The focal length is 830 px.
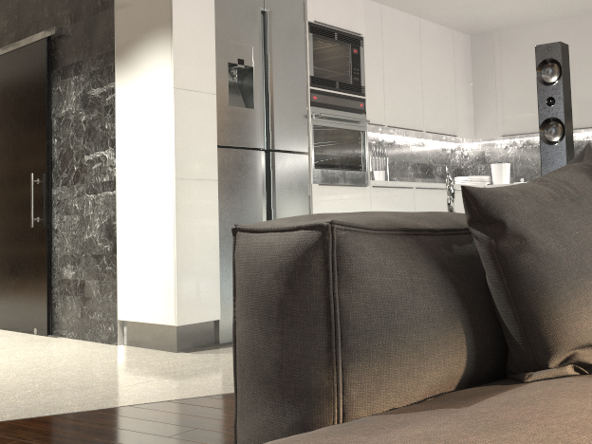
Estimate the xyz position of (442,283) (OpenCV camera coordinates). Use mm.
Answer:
(242, 101, 1372)

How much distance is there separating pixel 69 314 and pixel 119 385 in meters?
1.91

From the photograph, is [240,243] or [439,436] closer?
[439,436]

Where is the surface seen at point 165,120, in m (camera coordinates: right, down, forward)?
(-0.73, -0.57, 4.75)

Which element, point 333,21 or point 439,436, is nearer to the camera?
point 439,436

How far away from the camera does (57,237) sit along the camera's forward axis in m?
5.72

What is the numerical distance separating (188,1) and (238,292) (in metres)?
3.66

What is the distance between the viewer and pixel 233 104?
5181 mm

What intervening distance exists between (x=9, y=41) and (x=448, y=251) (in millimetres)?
5590

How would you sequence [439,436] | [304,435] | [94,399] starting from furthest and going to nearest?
[94,399]
[304,435]
[439,436]

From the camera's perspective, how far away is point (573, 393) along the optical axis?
1.16 meters

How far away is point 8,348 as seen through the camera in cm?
522

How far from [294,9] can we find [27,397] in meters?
3.07

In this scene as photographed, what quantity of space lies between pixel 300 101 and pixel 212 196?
106 cm

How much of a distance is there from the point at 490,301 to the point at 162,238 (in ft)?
11.6

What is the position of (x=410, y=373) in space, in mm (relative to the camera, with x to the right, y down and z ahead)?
(180, 237, 1323)

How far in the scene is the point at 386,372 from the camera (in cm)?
131

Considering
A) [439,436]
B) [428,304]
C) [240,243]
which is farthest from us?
[240,243]

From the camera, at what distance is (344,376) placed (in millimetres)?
1300

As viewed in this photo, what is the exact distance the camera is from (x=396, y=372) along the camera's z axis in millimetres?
1313

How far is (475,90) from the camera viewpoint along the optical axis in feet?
26.2

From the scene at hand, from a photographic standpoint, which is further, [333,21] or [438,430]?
[333,21]

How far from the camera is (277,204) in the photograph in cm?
534
